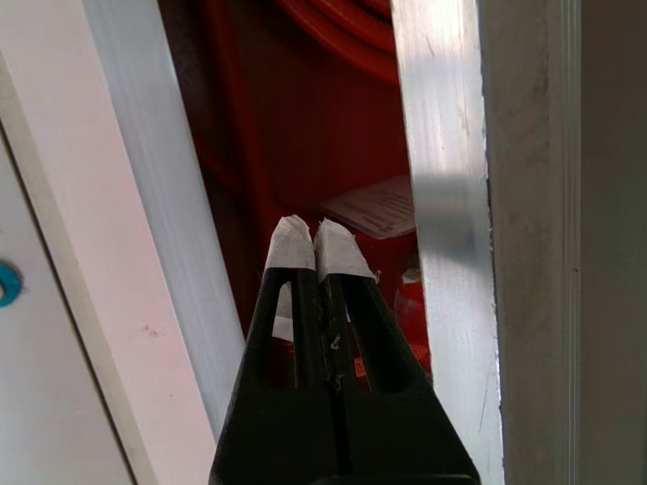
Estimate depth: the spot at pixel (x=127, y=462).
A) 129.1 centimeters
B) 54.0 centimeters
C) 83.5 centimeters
B

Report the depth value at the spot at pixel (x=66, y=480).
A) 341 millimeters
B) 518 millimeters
B

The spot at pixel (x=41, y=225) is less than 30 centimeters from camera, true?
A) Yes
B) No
B

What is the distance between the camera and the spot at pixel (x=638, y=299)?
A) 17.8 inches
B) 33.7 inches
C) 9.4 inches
A

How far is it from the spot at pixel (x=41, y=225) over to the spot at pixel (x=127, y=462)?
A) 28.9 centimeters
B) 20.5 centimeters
A

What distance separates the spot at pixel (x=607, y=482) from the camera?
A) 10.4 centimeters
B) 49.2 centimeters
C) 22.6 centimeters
B

